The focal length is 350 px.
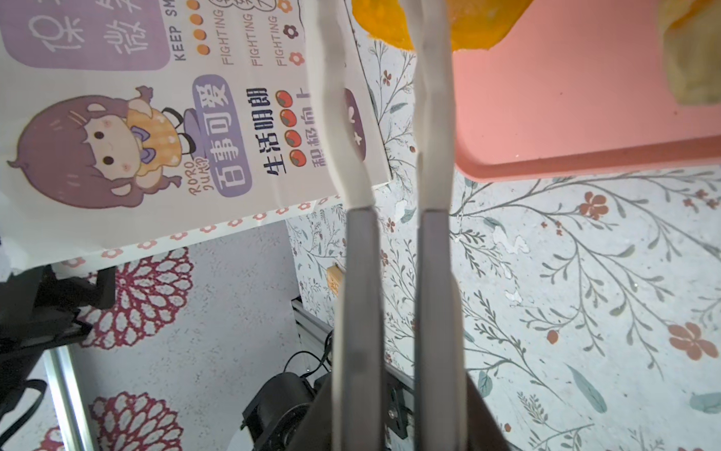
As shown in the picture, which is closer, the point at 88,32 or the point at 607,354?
the point at 607,354

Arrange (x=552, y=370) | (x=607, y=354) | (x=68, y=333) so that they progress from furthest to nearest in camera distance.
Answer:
(x=68, y=333) > (x=552, y=370) > (x=607, y=354)

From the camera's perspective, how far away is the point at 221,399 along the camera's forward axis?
74.0cm

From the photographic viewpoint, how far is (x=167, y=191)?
263 mm

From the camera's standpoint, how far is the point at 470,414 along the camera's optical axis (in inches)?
3.00

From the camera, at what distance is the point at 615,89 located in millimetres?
151

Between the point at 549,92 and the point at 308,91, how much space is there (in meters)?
0.211

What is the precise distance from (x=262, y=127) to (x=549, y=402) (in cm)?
29.6

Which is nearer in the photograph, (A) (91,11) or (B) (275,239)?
(A) (91,11)

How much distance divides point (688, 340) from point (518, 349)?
0.112 metres

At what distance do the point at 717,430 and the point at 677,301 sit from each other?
60 millimetres

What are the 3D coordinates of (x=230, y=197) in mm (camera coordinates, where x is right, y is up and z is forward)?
(-99, 22, 280)

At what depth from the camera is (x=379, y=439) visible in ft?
0.236

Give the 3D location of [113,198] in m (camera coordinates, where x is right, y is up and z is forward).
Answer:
(-0.161, 0.019, 0.248)

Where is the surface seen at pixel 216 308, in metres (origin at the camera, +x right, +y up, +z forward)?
(-0.274, -0.148, 0.728)

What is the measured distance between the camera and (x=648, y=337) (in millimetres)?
171

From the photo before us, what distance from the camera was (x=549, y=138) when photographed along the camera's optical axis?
188 mm

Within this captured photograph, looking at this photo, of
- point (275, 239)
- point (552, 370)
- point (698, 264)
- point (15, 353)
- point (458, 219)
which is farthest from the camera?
point (275, 239)

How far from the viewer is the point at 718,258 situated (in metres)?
0.137

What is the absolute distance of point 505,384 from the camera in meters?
0.276

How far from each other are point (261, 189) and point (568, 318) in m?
0.241

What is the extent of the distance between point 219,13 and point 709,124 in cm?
33.3

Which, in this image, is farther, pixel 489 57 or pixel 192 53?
pixel 192 53
